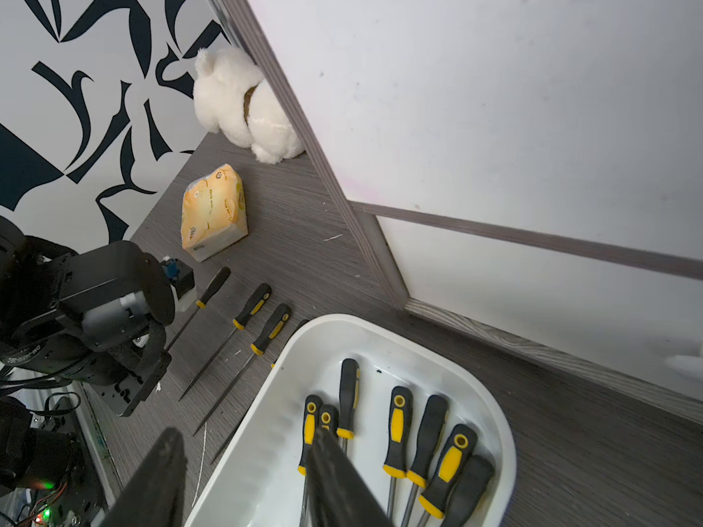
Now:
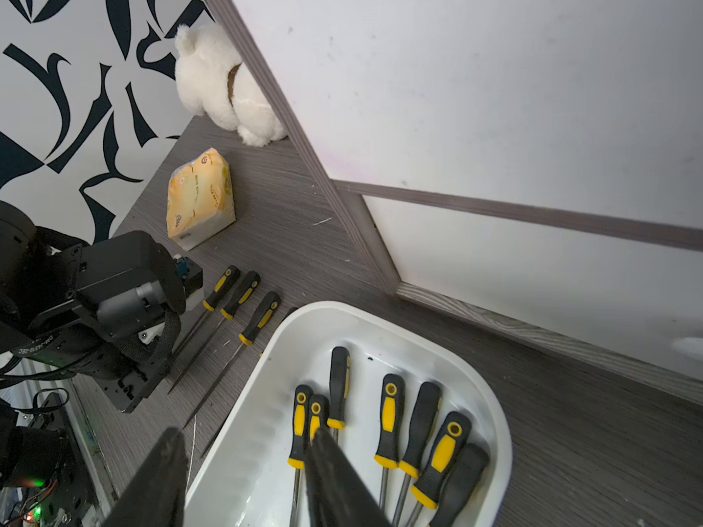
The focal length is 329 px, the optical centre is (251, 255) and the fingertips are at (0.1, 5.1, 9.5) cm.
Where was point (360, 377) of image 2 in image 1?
[369, 388]
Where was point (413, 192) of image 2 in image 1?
[424, 215]
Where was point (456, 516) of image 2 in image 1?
[462, 526]
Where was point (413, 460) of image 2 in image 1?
[420, 470]
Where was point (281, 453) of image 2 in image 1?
[291, 461]
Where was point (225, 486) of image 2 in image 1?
[236, 491]
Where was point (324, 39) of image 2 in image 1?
[351, 83]
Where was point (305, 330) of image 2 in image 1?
[316, 341]
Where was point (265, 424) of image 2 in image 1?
[275, 432]
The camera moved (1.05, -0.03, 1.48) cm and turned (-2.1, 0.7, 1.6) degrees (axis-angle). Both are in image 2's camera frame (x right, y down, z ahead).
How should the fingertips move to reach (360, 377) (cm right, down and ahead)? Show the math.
Match in image 1: (369, 388)
Lens distortion: small
With the camera's turn undone = (369, 388) rotated by (2.1, -0.7, -1.6) degrees = (366, 370)
Parallax in y = 370 − 377 = -7 px, too small to triangulate
Depth ≈ 28.1 cm
Right of the camera ≈ 9.3 cm
Down from the camera ≈ 9.7 cm
From the fingertips = (right, down, depth) − fingertips = (9.3, 9.7, 28.1) − (0.1, 5.1, 9.5) = (9.2, 4.6, 18.6) cm
Would the fingertips close on that exact spot? no
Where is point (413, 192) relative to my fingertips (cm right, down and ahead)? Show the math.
Match in image 1: (424, 215)
Lens distortion: small
With the camera's turn undone = (424, 215) rotated by (2.1, -0.7, -1.6) degrees = (418, 198)
Parallax in y = 198 − 192 = 6 px, too small to triangulate
Depth ≈ 14.6 cm
Right of the camera ≈ 7.2 cm
Down from the camera ≈ -2.6 cm
From the fingertips = (right, down, depth) − fingertips = (7.2, -2.6, 14.6) − (0.1, 5.1, 9.5) = (7.1, -7.7, 5.1) cm
Would the fingertips close on that exact spot? no
